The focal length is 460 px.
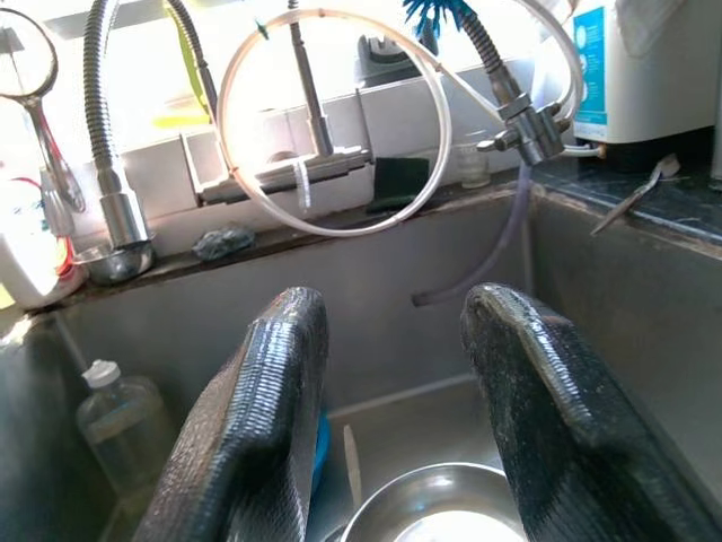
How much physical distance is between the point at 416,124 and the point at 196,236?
284mm

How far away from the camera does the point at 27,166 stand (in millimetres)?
461

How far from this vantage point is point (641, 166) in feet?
1.367

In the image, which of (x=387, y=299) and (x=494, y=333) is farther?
(x=387, y=299)

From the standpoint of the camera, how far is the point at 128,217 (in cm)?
27.8

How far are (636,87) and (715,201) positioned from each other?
134 millimetres

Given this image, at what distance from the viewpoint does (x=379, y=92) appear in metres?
0.502

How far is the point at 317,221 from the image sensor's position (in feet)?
1.688

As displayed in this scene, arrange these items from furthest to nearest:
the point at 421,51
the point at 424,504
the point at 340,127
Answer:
1. the point at 340,127
2. the point at 421,51
3. the point at 424,504

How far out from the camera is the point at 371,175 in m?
0.527

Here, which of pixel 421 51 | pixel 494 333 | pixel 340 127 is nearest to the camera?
pixel 494 333

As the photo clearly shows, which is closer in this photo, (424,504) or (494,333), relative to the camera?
(494,333)

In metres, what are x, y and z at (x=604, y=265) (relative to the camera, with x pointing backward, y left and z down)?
(-0.375, -0.202, -0.003)

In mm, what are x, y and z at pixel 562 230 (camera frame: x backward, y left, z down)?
(-429, -190, -37)

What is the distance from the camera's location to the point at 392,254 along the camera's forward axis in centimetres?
49.6

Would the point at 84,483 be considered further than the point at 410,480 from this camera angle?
Yes

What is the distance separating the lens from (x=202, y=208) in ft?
1.658

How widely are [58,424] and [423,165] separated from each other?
0.462 m

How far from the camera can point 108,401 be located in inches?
17.51

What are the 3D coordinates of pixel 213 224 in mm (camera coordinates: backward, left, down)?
(-509, 173, -51)

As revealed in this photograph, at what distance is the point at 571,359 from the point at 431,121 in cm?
48.7

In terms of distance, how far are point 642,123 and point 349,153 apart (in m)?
0.278

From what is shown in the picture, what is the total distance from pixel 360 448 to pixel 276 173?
0.307m
